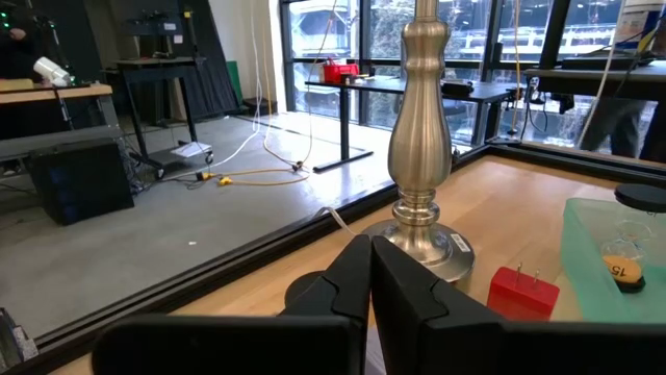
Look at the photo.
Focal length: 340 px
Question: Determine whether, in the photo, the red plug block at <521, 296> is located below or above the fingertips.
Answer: below

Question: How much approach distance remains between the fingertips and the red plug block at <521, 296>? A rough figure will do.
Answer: 12cm

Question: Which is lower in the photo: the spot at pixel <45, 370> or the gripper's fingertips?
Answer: the spot at pixel <45, 370>

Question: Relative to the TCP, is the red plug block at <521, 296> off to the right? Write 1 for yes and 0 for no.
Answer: 1

